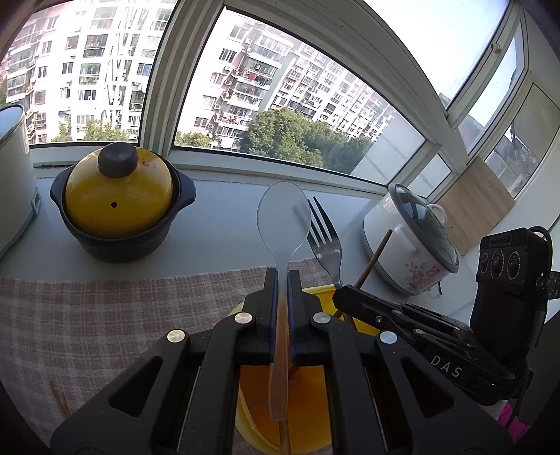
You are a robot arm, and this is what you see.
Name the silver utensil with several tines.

A fork.

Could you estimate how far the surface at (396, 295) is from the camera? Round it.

Close to 17 in.

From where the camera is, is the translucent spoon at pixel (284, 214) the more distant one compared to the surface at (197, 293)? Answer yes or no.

no

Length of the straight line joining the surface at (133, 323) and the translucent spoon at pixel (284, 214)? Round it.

8 in

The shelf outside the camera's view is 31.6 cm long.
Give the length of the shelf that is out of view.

31.6 cm

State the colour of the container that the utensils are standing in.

The container is yellow.

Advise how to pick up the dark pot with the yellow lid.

Grip both side handles and keep it level.

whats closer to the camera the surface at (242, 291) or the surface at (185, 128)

Should be the surface at (242, 291).

